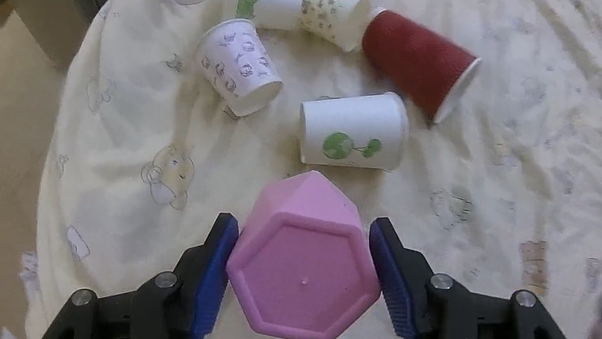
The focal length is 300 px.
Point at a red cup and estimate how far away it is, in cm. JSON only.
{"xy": [427, 66], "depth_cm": 26.8}
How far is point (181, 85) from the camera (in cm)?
28.1
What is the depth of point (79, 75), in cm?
23.5
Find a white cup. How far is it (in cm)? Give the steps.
Position in the image: (364, 132)
Edge pixels: (299, 131), (408, 131)
Apparent size = 408 − 299 = 109 px
Physical size ≈ 8.8 cm
Depth = focal length × physical size / apparent size = 300 × 8.8 / 109 = 24.2 cm
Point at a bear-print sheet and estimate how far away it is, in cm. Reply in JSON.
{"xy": [530, 184], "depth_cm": 29.5}
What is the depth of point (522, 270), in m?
0.250
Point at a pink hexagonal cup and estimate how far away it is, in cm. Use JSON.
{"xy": [302, 275], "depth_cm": 8.9}
